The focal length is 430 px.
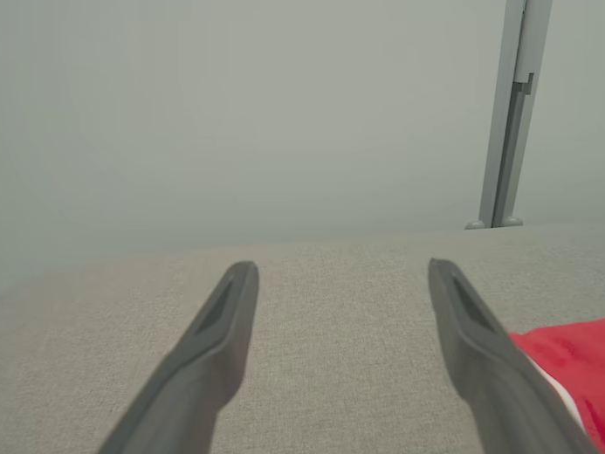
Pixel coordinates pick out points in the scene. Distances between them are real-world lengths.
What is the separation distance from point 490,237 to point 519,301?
0.131m

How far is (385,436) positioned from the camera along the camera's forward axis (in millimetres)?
252

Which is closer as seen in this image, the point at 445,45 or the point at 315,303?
the point at 315,303

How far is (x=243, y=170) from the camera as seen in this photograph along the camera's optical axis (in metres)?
0.719

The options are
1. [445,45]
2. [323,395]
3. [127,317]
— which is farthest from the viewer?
[445,45]

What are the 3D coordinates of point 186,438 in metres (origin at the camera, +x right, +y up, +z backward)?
(-0.017, -0.032, -0.068)

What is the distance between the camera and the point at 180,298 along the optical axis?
0.412m

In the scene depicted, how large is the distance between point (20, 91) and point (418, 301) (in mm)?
628

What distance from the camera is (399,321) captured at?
13.33 inches

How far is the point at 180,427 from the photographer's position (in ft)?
0.221

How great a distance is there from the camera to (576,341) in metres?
0.269

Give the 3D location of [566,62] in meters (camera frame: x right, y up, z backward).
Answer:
(0.433, 0.271, -0.657)

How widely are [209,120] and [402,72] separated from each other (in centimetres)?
30.8

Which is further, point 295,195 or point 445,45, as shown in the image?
point 295,195

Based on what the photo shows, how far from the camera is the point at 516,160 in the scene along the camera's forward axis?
740 mm

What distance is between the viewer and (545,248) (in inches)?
16.87

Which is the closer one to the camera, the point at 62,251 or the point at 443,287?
the point at 443,287

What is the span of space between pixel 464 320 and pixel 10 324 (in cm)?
44.7

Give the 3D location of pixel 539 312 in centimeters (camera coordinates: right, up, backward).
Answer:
(19.0, -7.0, -33.0)

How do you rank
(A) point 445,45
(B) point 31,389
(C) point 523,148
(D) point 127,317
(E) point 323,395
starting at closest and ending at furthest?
1. (E) point 323,395
2. (B) point 31,389
3. (D) point 127,317
4. (A) point 445,45
5. (C) point 523,148

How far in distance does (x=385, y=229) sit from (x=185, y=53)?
0.432 meters

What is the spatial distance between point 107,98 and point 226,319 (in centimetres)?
66.2

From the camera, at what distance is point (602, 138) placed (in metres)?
0.714
